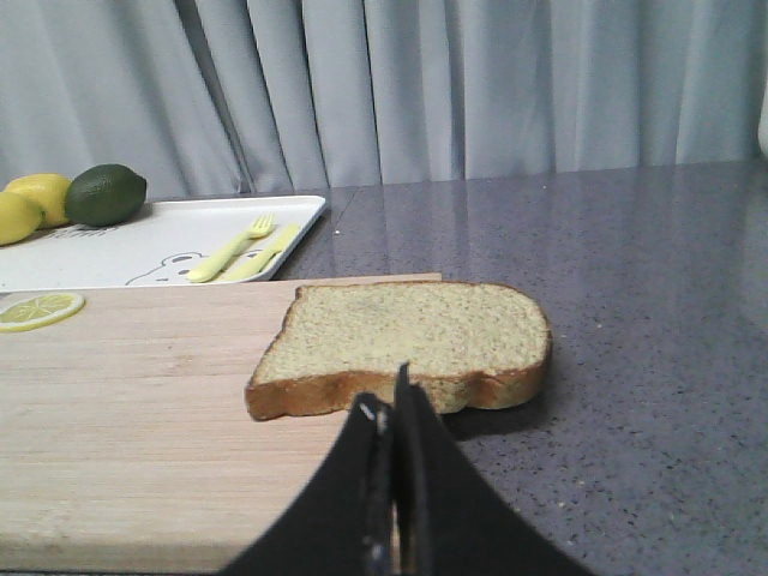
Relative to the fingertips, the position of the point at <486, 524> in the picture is lower.
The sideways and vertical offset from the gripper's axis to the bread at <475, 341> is 4 centimetres to the right and 6 centimetres down.
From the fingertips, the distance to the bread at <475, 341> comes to 17 centimetres.
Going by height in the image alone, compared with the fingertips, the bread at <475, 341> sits higher.
